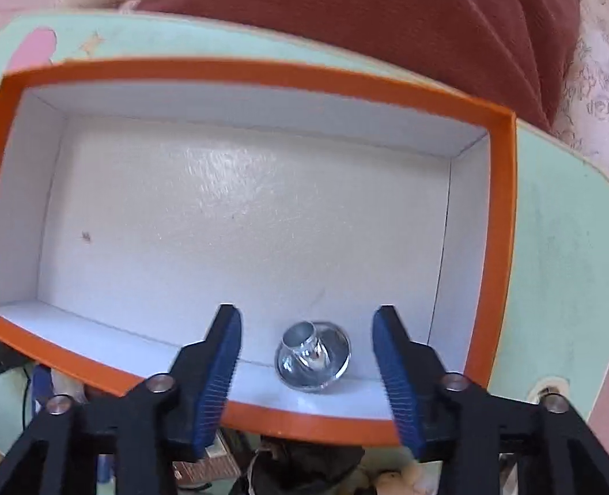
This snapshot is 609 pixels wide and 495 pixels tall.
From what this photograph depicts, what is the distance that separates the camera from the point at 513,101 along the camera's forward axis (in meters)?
0.214

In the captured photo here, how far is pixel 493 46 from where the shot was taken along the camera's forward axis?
19.8 centimetres

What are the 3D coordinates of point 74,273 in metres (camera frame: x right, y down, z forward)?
(-0.149, 0.019, 0.199)

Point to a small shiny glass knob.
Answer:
(314, 355)

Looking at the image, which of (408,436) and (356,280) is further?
(356,280)

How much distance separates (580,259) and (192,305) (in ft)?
0.890

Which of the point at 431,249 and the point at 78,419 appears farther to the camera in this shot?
the point at 431,249

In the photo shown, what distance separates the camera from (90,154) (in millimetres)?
199

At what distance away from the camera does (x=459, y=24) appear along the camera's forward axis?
0.192 metres

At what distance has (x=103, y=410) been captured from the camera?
0.069m

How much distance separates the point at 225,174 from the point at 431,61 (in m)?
0.151

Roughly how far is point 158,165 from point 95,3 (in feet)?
1.316

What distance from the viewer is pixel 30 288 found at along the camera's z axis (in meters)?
0.192

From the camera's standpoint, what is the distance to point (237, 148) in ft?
0.637

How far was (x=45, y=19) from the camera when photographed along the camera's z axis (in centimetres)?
21.5

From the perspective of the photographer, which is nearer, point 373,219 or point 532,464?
point 532,464

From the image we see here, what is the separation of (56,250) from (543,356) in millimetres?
347

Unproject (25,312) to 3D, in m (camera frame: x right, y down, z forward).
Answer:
(-0.170, 0.044, 0.169)
